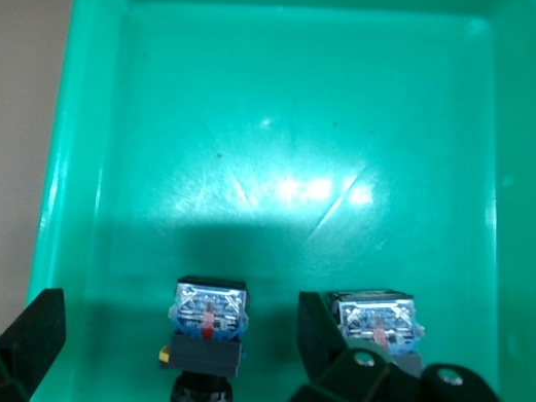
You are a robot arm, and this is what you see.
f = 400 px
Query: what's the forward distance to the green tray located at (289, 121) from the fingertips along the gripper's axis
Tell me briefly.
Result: 7cm forward.
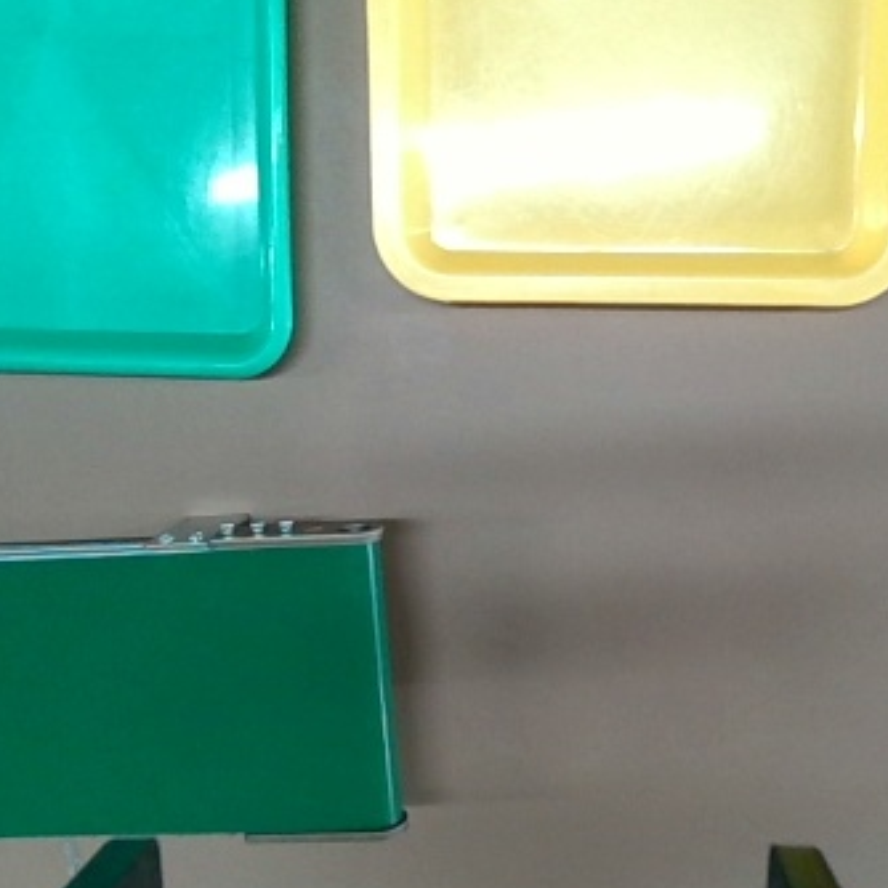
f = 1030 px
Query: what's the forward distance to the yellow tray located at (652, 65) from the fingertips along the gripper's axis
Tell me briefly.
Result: 37cm forward.
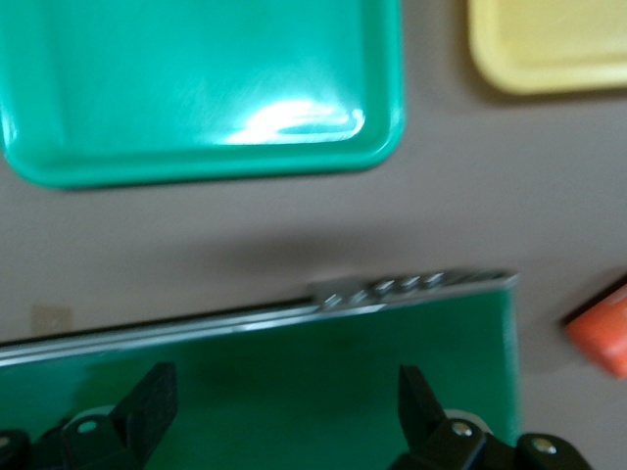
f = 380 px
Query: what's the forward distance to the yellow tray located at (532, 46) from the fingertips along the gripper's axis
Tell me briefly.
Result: 12cm forward.
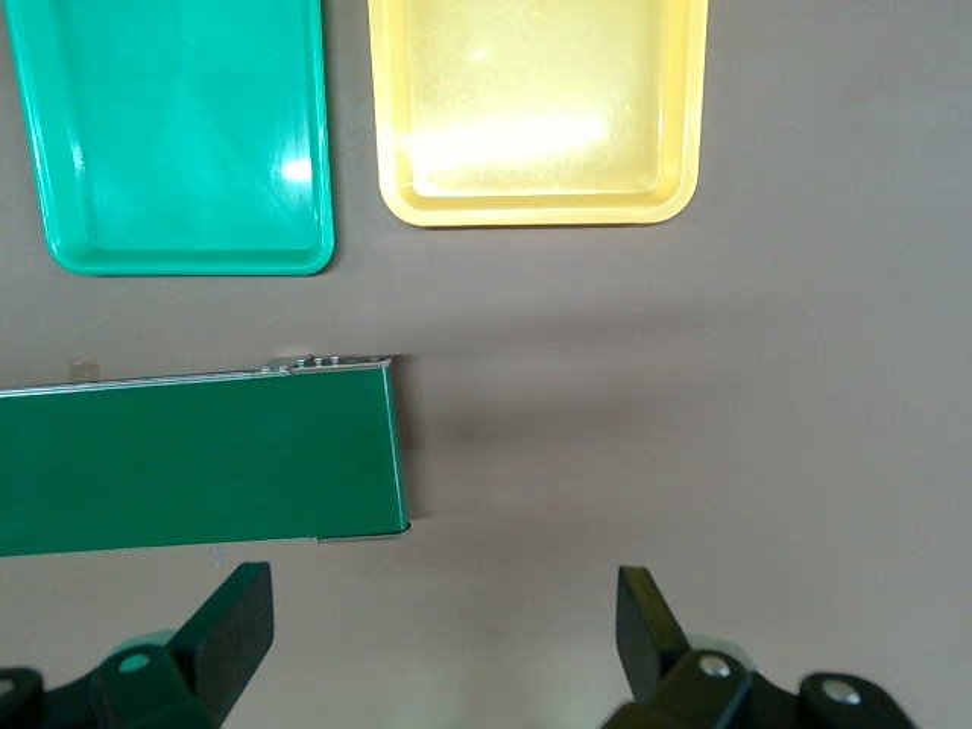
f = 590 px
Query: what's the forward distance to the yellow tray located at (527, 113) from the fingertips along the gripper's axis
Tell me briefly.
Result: 37cm forward.
